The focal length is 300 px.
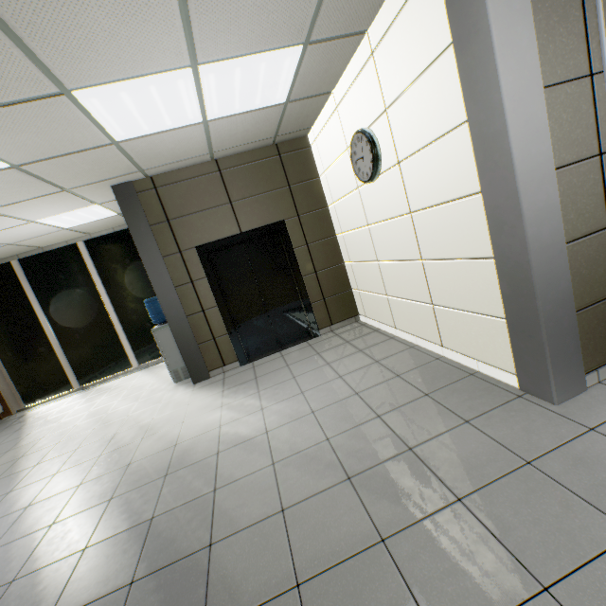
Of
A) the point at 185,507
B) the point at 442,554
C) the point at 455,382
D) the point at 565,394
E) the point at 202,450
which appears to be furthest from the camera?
the point at 202,450

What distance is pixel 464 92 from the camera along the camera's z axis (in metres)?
2.04

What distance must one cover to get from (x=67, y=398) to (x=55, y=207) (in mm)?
4448

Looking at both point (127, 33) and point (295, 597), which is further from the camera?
point (127, 33)

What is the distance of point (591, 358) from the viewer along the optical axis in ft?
7.41

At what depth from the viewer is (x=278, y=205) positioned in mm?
5039

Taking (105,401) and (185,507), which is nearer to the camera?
(185,507)

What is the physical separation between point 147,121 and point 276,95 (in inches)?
55.1

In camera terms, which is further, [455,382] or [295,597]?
[455,382]

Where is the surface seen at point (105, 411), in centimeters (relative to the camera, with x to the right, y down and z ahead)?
(-334, 184, 513)

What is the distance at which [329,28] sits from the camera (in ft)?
8.44

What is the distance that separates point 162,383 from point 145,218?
2997 millimetres

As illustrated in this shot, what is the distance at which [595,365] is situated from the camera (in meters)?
2.28

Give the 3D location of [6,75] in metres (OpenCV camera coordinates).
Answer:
(-1.97, -1.51, 2.01)

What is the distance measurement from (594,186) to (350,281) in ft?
11.7

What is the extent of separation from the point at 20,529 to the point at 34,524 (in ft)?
0.40

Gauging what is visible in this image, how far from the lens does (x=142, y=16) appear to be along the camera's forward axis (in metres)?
1.90

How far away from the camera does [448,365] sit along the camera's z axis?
3160mm

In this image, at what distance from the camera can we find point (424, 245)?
3059mm

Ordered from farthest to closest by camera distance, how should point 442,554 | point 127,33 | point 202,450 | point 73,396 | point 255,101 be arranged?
point 73,396
point 255,101
point 202,450
point 127,33
point 442,554

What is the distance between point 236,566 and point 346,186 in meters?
4.19

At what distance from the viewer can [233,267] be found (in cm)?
511

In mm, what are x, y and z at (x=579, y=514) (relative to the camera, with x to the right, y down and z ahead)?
(1357, 1040, 1489)
